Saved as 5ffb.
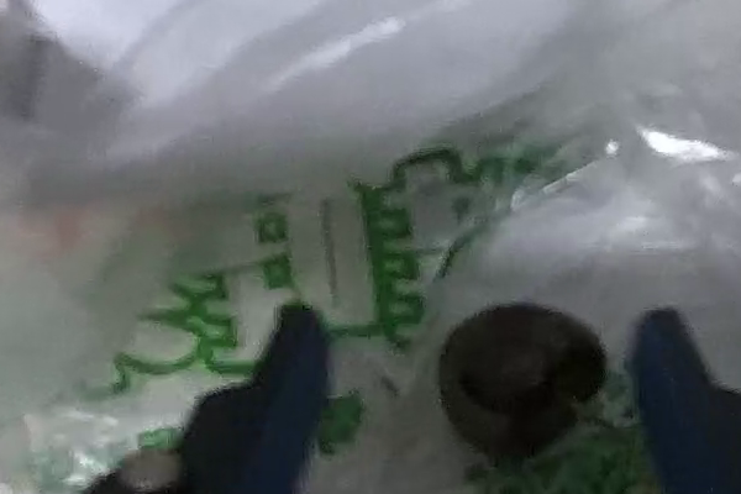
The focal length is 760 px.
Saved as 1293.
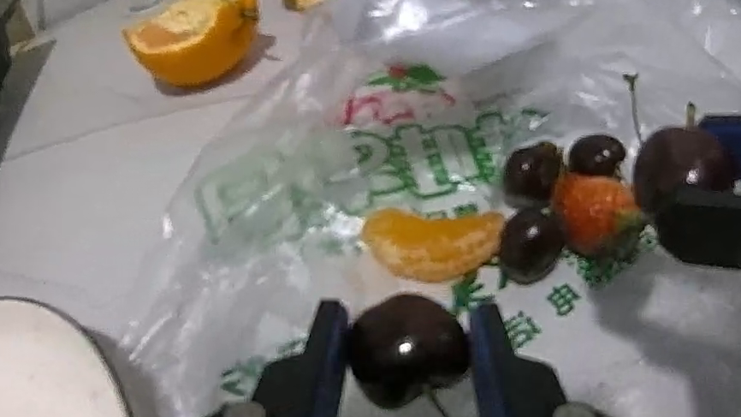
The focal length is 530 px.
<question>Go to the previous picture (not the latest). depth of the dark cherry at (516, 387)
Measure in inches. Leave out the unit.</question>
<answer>4.4</answer>
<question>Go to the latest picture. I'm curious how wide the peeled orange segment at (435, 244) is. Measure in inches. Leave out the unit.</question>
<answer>1.0</answer>
